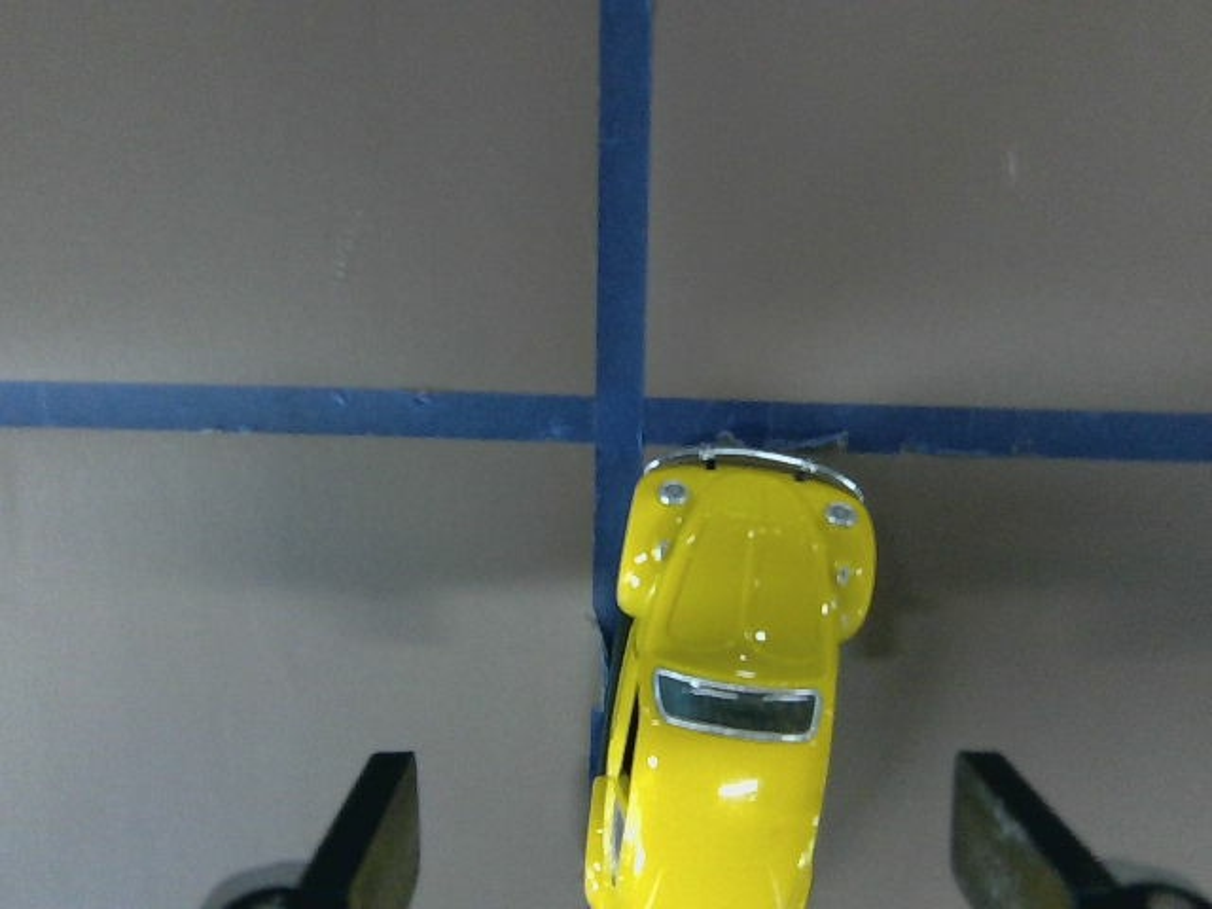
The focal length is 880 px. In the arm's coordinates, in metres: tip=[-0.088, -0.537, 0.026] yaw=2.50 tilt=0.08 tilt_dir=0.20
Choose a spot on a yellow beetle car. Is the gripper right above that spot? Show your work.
Yellow beetle car: pixel (739, 720)
Where the gripper would land: (679, 772)
Offset right in the picture ≈ 0.010 m
Offset up in the picture ≈ 0.011 m
Picture right, in the arm's axes = (cos(yaw), sin(yaw)) = (cos(2.50), sin(2.50)) = (-0.801, 0.598)
Picture up, in the arm's axes = (-sin(yaw), cos(yaw)) = (-0.598, -0.801)
Move = offset right * picture right + offset up * picture up = 0.010 * (-0.801, 0.598) + 0.011 * (-0.598, -0.801) = (-0.015, -0.003) m
Target = tip + move = (-0.088, -0.537) + (-0.015, -0.003) = (-0.103, -0.540) m
Distance to move = sqrt((-0.015)^2 + (-0.003)^2) = 0.015 m
Lined up (within 0.02 m)? 0.015 < 0.02, so yes
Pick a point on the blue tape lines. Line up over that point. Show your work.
Blue tape lines: pixel (623, 228)
Where the gripper would land: (679, 772)
Offset right in the picture ≈ -0.011 m
Offset up in the picture ≈ 0.099 m
Picture right, in the arm's axes = (cos(yaw), sin(yaw)) = (cos(2.50), sin(2.50)) = (-0.801, 0.598)
Picture up, in the arm's axes = (-sin(yaw), cos(yaw)) = (-0.598, -0.801)
Move = offset right * picture right + offset up * picture up = -0.011 * (-0.801, 0.598) + 0.099 * (-0.598, -0.801) = (-0.050, -0.086) m
Target = tip + move = (-0.088, -0.537) + (-0.050, -0.086) = (-0.138, -0.623) m
Distance to move = sqrt((-0.050)^2 + (-0.086)^2) = 0.099 m
Lined up before the move (within 0.02 m)? 0.099 >= 0.02, so no
